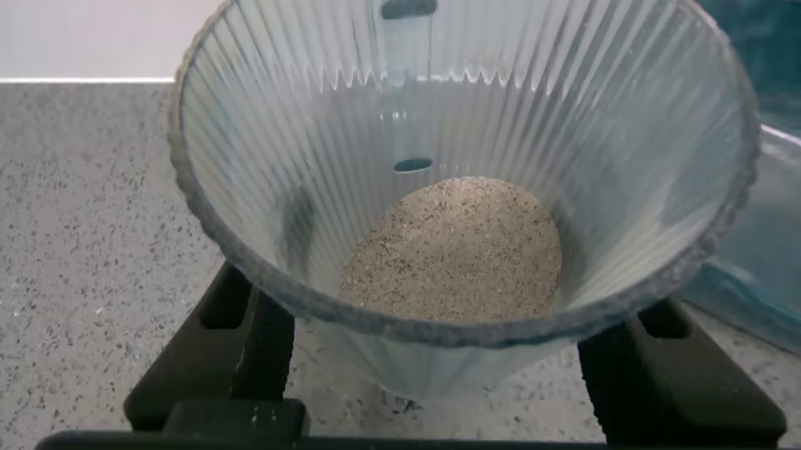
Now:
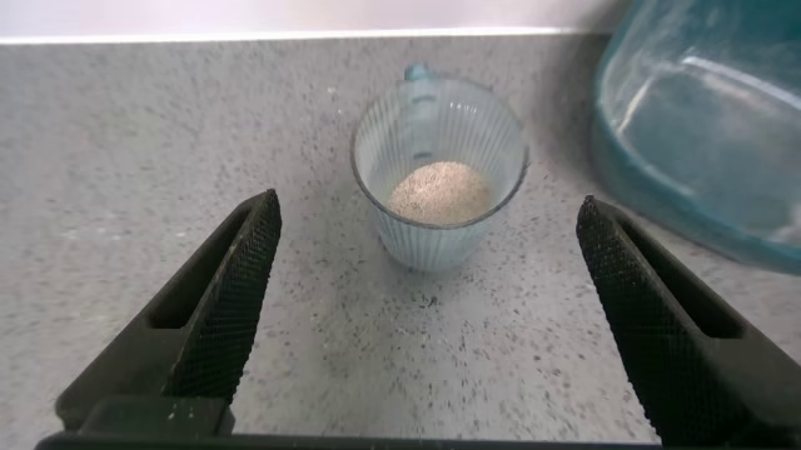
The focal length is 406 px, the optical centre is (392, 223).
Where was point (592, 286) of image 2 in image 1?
hidden
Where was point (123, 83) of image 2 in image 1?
[60, 128]
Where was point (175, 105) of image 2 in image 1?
[116, 154]
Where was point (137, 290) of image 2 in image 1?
[29, 386]
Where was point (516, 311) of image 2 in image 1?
[517, 419]
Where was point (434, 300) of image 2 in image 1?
[412, 403]
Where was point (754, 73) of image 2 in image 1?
[779, 124]
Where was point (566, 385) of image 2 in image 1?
out of view
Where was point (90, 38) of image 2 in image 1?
[31, 79]
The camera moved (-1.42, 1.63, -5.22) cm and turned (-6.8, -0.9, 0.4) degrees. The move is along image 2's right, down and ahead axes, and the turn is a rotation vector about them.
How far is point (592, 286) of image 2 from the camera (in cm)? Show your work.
Match in image 1: hidden, so can't triangulate
Estimated depth: about 27.1 cm
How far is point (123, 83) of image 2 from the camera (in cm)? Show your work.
Match in image 1: (60, 128)
Lens distortion: small
With the camera's turn undone = (60, 128) rotated by (6.8, 0.9, -0.4) degrees = (58, 79)
Shift in x = 58 - 123 = -65 px
Pixels from centre = 58 - 392 = -334 px
Depth = (focal length * move right - pixels from centre * move ahead) / shift = (406 * (-1.42) - (-334) * (-5.22)) / (-65) = (-576.52 - 1743.48) / (-65) = -2320 / (-65) = 35.7 cm
